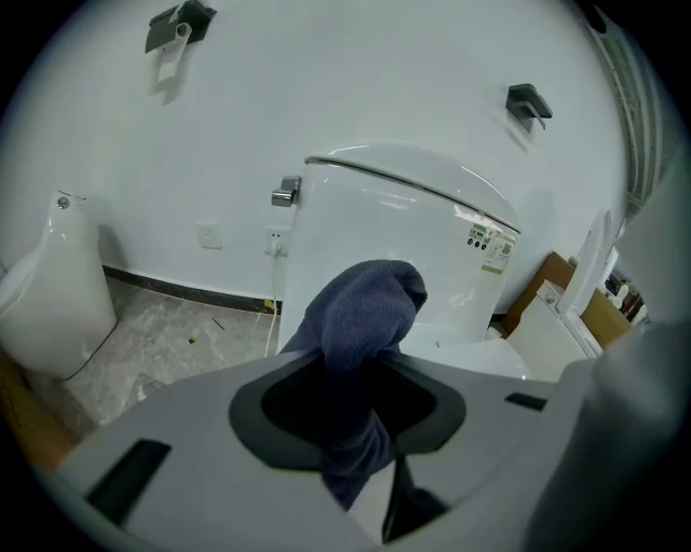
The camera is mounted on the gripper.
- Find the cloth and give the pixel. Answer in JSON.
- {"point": [362, 314]}
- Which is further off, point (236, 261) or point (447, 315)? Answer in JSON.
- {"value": "point (236, 261)"}
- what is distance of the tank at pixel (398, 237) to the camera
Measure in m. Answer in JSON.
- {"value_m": 0.188}
